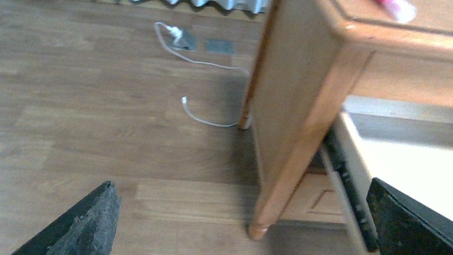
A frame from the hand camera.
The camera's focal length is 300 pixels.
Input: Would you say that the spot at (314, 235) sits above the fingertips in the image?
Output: No.
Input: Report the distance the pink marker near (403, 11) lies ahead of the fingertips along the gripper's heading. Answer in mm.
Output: 254 mm from the fingertips.
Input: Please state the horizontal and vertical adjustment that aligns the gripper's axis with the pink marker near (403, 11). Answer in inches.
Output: Shift 7.5 in to the right and 0.9 in up.
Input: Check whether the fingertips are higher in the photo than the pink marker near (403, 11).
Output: No.
